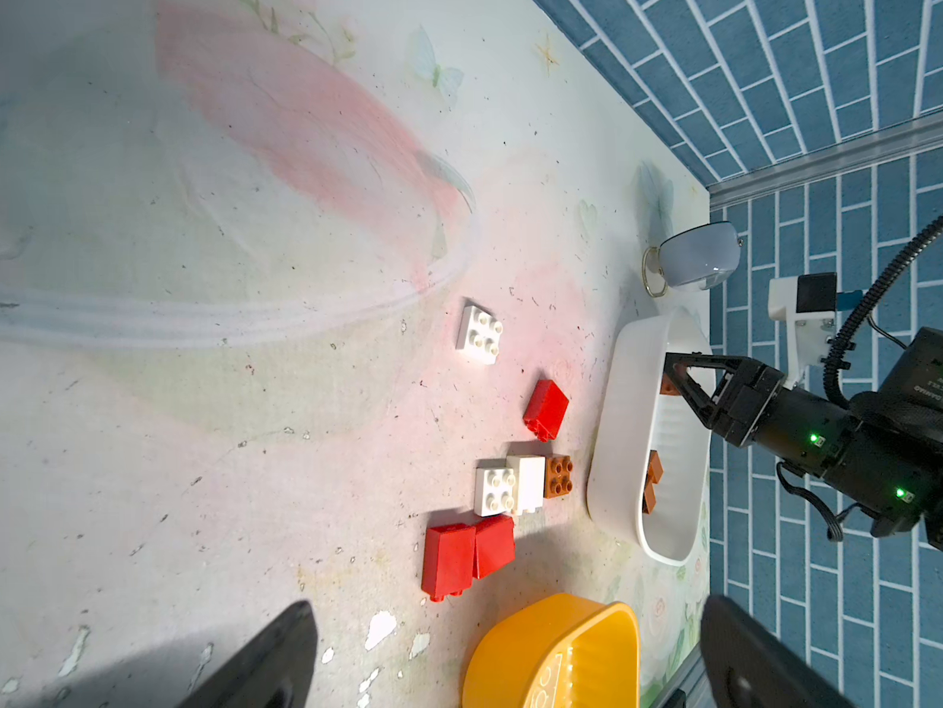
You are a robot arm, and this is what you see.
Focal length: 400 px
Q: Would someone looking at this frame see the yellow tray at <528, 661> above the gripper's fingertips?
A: no
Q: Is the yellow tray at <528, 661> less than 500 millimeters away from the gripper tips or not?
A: yes
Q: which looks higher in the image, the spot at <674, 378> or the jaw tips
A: the spot at <674, 378>
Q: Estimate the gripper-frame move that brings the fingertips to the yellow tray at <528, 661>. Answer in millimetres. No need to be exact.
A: right 16 millimeters, down 182 millimeters, forward 97 millimeters
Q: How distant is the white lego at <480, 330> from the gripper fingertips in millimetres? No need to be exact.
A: 222 millimeters
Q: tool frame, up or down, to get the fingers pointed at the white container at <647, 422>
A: down
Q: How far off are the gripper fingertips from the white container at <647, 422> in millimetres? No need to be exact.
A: 312 millimeters
